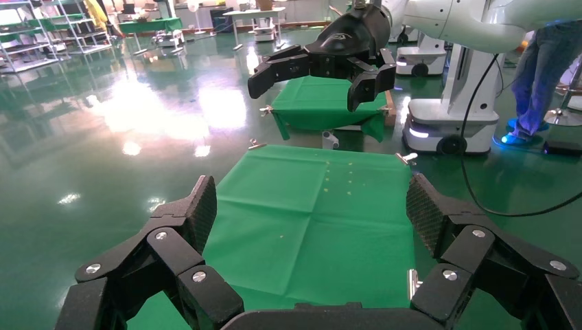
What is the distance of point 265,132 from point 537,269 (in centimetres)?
254.6

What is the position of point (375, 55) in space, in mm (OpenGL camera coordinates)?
(93, 126, -332)

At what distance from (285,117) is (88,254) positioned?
4.000 feet

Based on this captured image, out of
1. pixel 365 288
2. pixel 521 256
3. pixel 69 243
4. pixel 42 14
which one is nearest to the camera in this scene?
pixel 521 256

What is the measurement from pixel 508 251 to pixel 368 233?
66.2cm

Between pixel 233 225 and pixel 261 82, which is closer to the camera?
pixel 261 82

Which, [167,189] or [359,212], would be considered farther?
[167,189]

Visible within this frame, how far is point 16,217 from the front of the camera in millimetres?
1741

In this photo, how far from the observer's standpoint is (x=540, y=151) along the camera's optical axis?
2.01 metres

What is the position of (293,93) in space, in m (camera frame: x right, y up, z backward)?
(0.009, 0.414, -1.640)

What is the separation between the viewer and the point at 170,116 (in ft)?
9.52

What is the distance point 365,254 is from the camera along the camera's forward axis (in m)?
0.68

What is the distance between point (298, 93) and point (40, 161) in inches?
81.79

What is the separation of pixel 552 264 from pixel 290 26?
6.60 metres

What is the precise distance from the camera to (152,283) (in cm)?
10.4

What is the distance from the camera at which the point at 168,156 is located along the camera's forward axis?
89.97 inches

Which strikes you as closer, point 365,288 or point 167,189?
point 365,288

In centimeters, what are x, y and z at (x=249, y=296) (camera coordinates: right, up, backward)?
(-8.6, -25.9, -60.2)

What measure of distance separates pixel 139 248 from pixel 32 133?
345.6cm

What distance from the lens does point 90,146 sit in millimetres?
2444

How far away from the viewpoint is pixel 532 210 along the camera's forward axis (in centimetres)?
152.4

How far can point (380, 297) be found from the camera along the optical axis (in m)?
0.59

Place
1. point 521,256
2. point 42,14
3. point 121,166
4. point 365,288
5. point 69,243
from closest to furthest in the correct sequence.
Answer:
point 521,256, point 365,288, point 69,243, point 121,166, point 42,14
